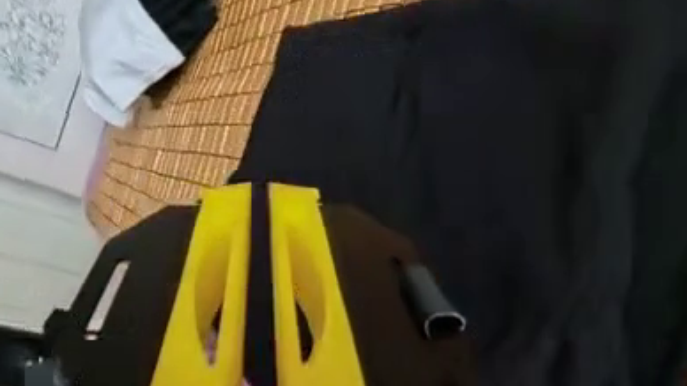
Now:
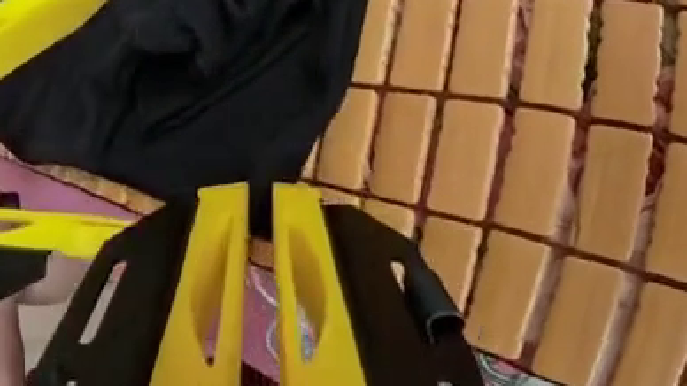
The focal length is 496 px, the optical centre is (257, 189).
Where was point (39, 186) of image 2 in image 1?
out of view
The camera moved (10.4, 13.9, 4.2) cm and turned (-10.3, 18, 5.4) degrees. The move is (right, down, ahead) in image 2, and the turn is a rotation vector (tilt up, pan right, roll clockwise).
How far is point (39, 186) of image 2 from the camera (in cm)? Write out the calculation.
In image 1: out of view, so can't triangulate
Depth ≈ 37.6 cm
